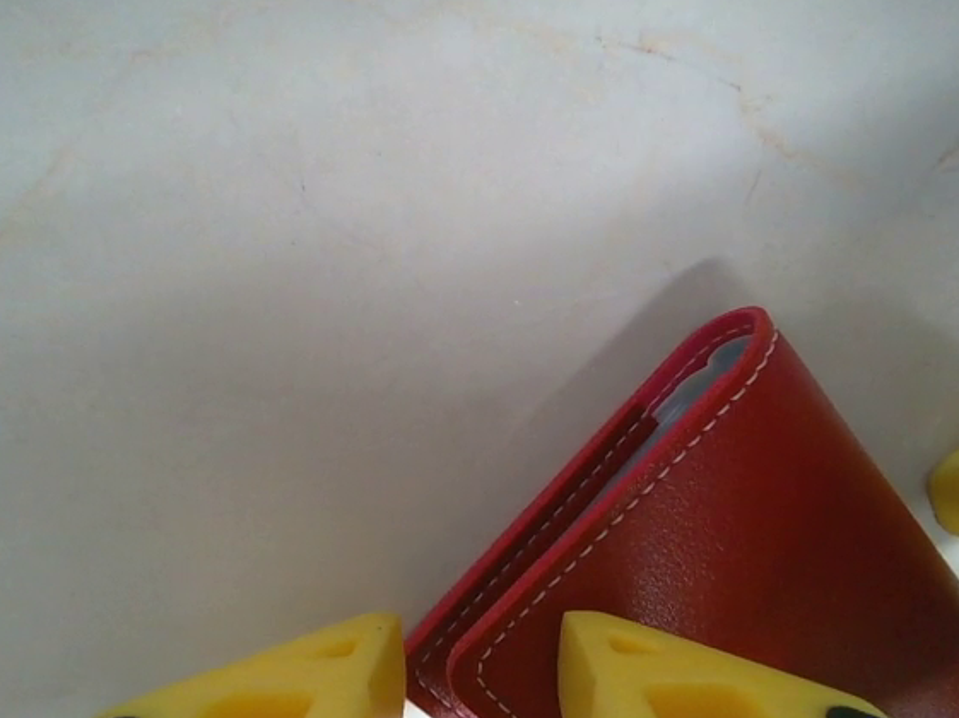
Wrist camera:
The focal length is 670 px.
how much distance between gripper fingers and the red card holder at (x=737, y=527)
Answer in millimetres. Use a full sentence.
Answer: The straight-line distance between the gripper tips and the red card holder at (x=737, y=527) is 40 millimetres.
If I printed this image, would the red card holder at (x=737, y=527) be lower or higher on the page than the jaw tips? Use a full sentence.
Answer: The red card holder at (x=737, y=527) is higher in the image.
